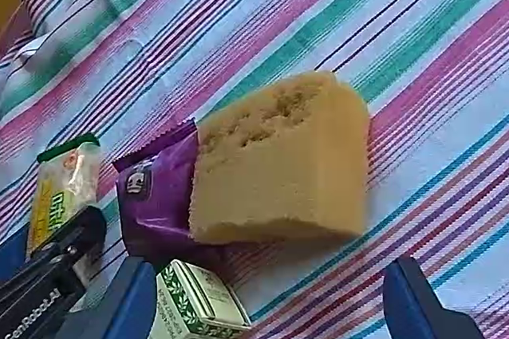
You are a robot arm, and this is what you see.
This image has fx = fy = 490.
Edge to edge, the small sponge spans 0.071 m.
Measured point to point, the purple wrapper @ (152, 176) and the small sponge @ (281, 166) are 0.064 m apart.
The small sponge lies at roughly 0.171 m from the camera.
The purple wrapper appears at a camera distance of 0.204 m.
